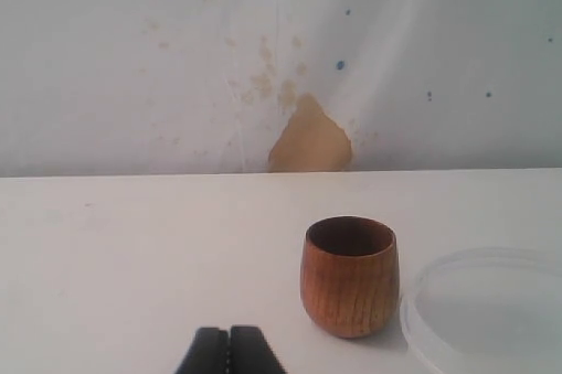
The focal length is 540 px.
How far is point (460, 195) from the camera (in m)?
0.602
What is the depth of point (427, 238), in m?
0.531
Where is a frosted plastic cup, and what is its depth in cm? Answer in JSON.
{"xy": [496, 324], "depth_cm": 41.6}
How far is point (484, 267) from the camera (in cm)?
47.2
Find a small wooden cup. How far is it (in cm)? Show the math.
Location: (349, 275)
Endpoints: (350, 216), (350, 338)
Span in pixels = 338 - 216 = 122 px
True span ≈ 9.2 cm
Distance from the camera = focal length × true span / span in pixels = 540 × 9.2 / 122 = 40.7 cm
